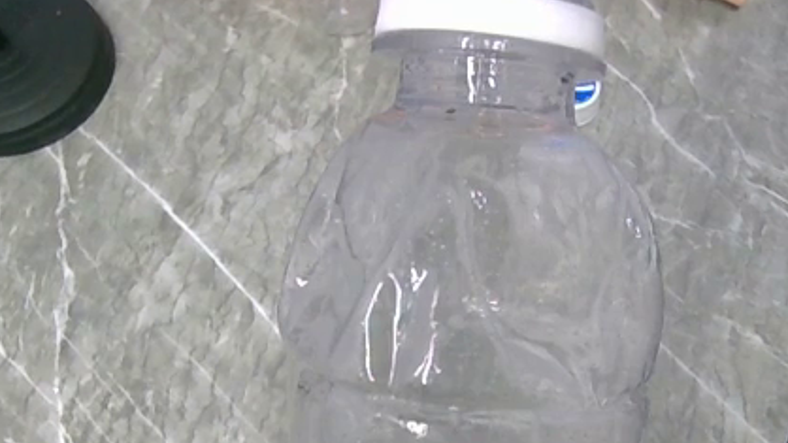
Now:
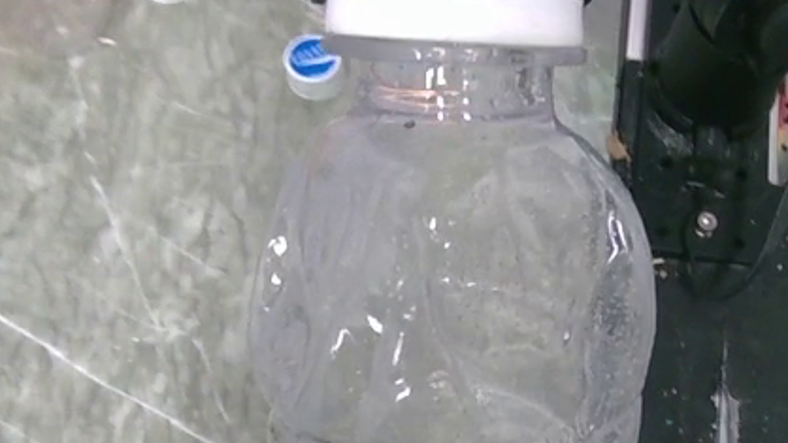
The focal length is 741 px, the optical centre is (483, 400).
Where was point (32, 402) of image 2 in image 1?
[227, 350]
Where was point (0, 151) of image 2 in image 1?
[260, 110]
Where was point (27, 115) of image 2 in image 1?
[291, 82]
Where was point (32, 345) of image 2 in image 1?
[241, 297]
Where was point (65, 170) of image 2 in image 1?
[312, 140]
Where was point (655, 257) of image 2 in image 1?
out of view
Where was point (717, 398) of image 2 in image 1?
out of view
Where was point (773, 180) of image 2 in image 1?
out of view
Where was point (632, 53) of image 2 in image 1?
out of view
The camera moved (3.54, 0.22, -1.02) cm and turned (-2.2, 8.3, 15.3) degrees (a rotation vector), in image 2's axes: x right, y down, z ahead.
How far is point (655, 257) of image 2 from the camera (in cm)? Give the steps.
In image 1: out of view, so can't triangulate
Depth by eye: about 38.0 cm
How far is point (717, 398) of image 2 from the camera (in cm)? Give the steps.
In image 1: out of view, so can't triangulate
Depth by eye: about 36.2 cm
